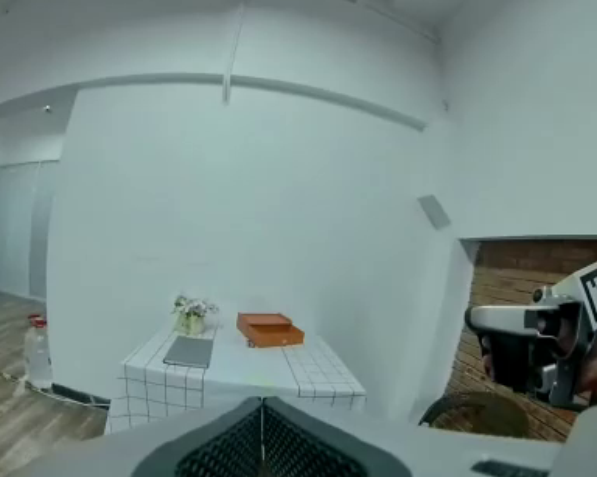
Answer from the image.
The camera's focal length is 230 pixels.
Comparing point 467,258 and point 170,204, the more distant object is point 467,258.
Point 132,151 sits 115.4 centimeters from the camera.
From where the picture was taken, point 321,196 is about 134.5 centimeters away.
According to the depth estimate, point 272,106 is 133.2 centimeters from the camera.
